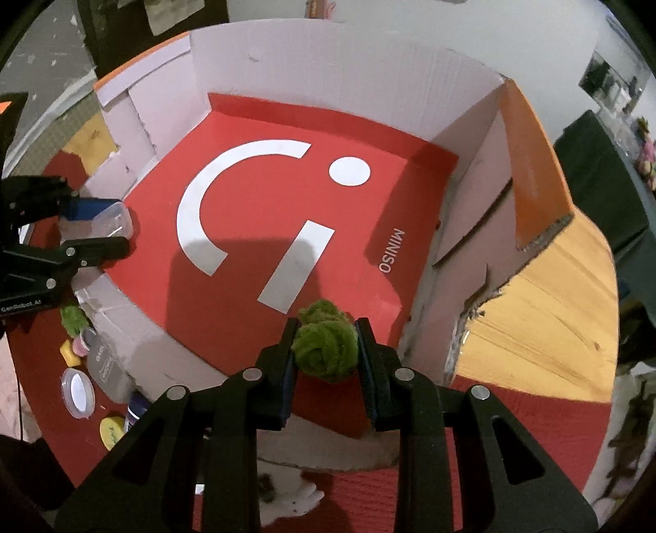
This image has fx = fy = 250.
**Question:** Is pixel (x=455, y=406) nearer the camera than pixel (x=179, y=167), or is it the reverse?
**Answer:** pixel (x=455, y=406)

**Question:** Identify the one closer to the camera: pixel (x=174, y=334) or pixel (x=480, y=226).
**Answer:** pixel (x=480, y=226)

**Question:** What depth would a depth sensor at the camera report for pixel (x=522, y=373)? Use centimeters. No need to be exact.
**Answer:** 13

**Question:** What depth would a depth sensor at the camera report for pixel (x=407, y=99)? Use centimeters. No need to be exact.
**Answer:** 15

